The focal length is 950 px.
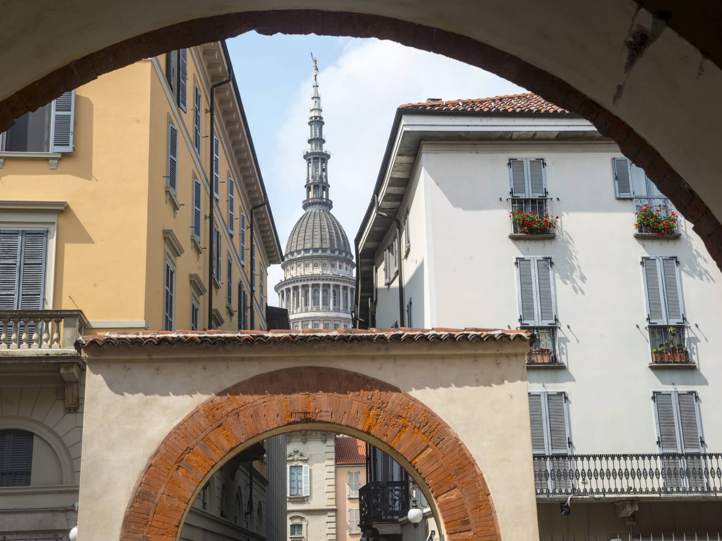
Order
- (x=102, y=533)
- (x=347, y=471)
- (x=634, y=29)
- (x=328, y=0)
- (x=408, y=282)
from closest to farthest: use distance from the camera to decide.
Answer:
(x=634, y=29)
(x=328, y=0)
(x=102, y=533)
(x=408, y=282)
(x=347, y=471)

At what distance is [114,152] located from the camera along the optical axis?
19.9 m

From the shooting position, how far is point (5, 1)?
368 centimetres

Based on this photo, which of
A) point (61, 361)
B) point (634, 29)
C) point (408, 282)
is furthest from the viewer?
point (408, 282)

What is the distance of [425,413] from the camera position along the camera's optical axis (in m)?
13.8

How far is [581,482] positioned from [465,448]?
7.19 m

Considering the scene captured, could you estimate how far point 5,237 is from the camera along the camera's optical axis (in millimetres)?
19102

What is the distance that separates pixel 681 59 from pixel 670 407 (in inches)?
723

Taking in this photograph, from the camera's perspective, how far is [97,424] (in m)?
13.5

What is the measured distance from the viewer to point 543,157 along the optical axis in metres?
22.6

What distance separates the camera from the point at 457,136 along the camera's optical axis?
22.3 metres

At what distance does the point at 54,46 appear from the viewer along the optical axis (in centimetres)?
425

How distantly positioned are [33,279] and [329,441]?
5144 cm

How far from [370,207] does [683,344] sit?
1112 cm

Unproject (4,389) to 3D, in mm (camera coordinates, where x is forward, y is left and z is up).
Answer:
(18224, 6802, -2270)

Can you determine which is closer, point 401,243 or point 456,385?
point 456,385

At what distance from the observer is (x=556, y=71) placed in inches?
179

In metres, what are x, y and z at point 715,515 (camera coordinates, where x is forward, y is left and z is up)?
(20.50, -7.68, -5.31)

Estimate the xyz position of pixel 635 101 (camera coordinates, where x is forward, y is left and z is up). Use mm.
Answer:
(4199, -1218, 749)

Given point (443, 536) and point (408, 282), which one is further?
point (408, 282)

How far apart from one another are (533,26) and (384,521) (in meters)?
22.7

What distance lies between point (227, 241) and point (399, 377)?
1830 centimetres

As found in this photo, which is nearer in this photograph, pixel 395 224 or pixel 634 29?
pixel 634 29
